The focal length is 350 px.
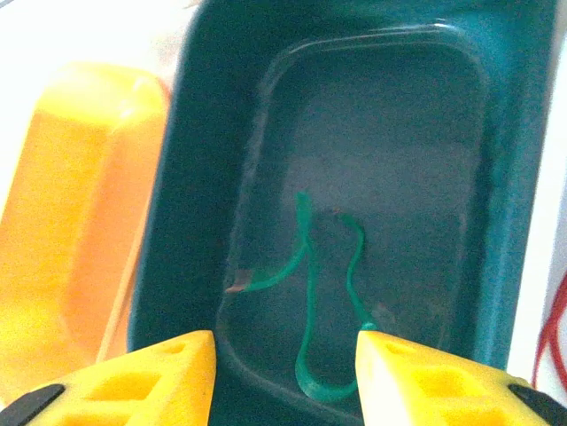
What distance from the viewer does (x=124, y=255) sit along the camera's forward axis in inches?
11.32

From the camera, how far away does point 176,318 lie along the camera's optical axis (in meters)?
0.20

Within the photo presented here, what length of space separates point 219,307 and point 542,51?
203 millimetres

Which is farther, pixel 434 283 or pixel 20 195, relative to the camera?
pixel 20 195

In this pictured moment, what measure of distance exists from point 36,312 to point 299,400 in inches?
9.79

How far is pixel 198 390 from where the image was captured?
0.08m

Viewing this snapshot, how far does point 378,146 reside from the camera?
0.642ft

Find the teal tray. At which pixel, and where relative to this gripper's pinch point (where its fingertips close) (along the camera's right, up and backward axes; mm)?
[204, 133], offset (-47, 83, -108)

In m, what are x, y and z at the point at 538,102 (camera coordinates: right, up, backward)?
(0.081, 0.036, -0.110)

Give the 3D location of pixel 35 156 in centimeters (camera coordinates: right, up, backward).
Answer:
(-19.5, 4.7, -27.2)

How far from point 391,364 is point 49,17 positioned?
0.52 metres

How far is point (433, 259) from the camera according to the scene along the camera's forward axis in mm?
174

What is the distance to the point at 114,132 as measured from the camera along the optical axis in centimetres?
30.8

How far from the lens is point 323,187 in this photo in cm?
20.9

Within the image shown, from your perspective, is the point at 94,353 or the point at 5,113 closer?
the point at 94,353

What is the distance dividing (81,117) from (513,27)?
29.7 centimetres

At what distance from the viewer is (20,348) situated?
0.28 m

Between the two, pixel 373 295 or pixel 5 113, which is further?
pixel 5 113
